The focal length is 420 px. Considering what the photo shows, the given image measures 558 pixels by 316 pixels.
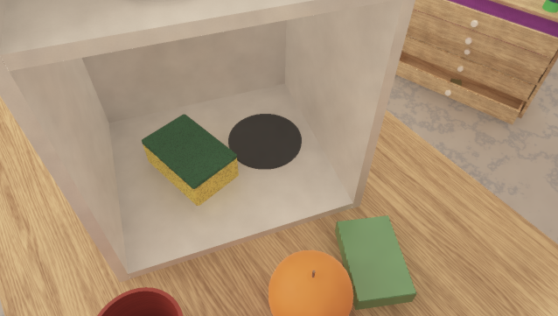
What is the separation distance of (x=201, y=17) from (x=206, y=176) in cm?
24.0

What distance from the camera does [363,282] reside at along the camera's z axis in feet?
1.39

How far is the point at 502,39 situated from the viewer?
64.68 inches

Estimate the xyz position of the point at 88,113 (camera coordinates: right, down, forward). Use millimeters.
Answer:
(-203, -48, 450)

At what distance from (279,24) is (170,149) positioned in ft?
0.72

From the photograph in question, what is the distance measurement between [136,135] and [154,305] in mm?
280

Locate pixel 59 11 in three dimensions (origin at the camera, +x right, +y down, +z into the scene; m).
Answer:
(-0.137, -0.091, 0.261)

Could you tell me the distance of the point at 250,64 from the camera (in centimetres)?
58.8

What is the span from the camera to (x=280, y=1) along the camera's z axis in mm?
272

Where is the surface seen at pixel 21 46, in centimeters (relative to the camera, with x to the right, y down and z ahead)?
(-14.5, -6.3, 23.6)

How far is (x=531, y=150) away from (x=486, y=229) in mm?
1572

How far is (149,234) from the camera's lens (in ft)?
1.54

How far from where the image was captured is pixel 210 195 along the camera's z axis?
496 mm

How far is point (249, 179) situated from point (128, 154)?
0.16m

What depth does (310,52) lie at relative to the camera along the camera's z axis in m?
0.50

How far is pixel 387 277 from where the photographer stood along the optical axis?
42.7 cm

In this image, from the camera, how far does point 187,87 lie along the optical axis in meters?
0.58
